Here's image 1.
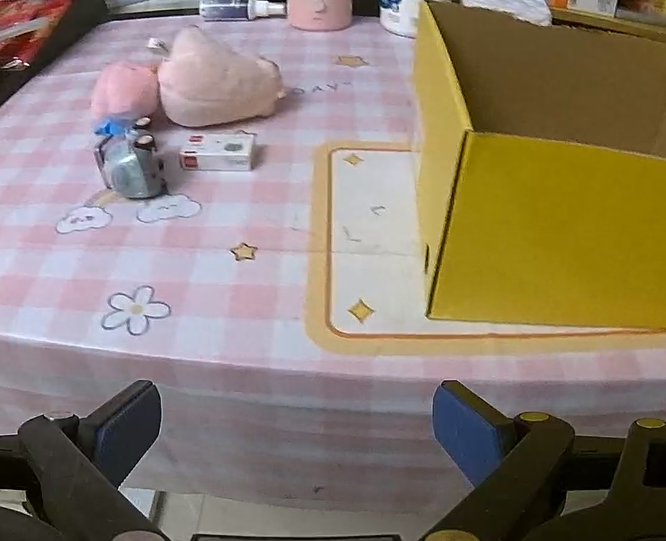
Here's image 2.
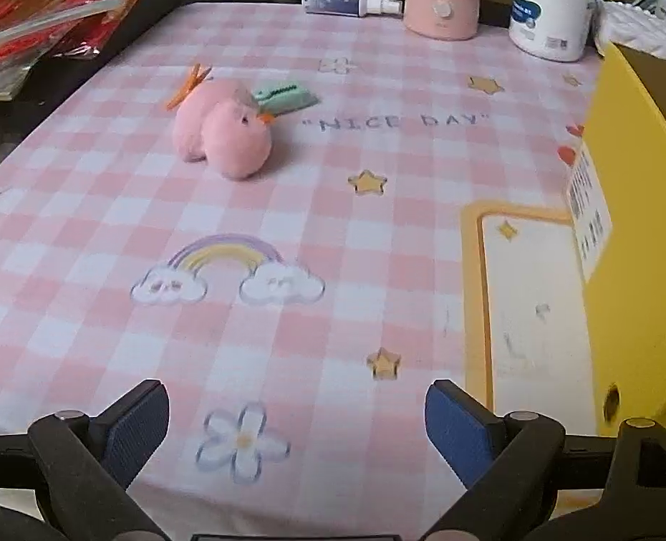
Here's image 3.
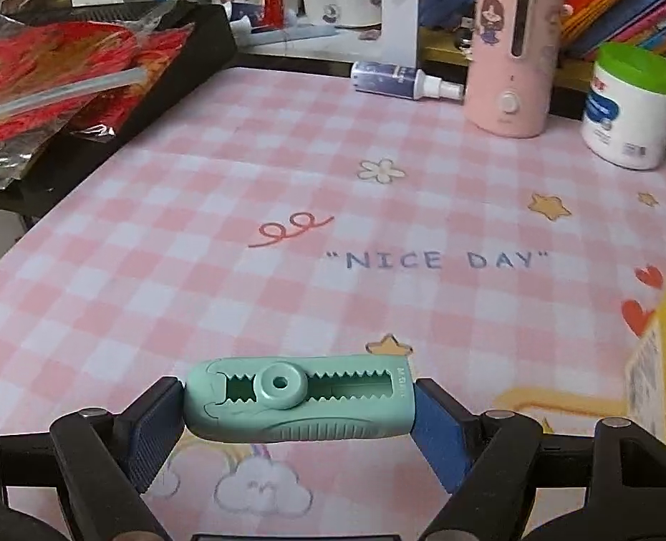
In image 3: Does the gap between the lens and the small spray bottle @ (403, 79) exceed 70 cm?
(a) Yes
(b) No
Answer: b
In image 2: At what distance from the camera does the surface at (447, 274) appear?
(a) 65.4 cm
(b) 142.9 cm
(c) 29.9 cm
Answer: c
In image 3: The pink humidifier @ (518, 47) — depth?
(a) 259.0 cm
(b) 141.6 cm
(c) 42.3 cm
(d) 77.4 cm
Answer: c
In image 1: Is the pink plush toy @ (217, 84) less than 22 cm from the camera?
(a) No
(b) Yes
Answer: a
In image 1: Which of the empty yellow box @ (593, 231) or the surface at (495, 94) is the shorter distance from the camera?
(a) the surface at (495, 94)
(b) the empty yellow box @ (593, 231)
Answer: b
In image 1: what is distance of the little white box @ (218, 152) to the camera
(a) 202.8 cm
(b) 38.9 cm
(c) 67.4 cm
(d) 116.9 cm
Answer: b
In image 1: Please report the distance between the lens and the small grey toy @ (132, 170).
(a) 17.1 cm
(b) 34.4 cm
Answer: b
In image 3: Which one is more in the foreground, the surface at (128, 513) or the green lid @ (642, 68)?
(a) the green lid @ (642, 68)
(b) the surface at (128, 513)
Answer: b
